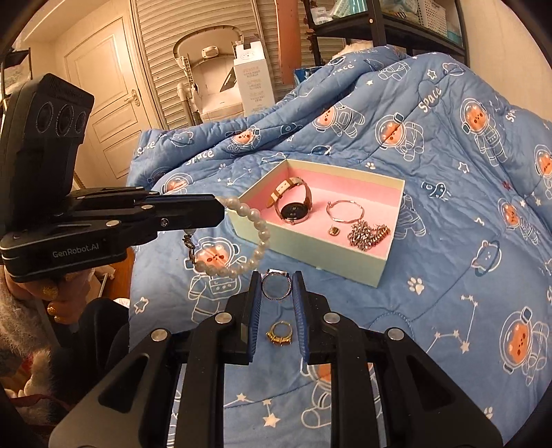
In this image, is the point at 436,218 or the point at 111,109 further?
the point at 111,109

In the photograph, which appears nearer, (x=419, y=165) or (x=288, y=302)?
(x=288, y=302)

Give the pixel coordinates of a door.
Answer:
(103, 90)

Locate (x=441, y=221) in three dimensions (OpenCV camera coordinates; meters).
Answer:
(0.242, -0.002, 0.241)

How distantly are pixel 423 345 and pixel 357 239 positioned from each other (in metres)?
0.152

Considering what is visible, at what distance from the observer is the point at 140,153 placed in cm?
44.4

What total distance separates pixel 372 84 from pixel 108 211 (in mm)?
450

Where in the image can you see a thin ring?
(276, 286)

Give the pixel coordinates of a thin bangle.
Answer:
(345, 211)

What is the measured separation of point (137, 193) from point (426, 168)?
435 mm

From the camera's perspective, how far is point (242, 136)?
466mm

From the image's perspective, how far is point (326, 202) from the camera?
0.319m

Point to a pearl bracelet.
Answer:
[241, 241]

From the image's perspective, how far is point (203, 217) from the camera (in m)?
0.127

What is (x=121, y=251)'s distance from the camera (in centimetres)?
7.8

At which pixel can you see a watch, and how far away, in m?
[293, 203], 0.315 m

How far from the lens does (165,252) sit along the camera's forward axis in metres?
0.281

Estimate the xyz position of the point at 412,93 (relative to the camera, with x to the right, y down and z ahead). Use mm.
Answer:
(263, -248, 289)

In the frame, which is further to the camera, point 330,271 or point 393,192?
point 393,192

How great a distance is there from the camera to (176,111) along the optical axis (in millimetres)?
1283

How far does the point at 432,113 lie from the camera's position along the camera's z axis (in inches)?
11.23

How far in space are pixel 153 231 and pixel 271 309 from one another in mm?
144

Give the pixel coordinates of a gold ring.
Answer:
[279,333]
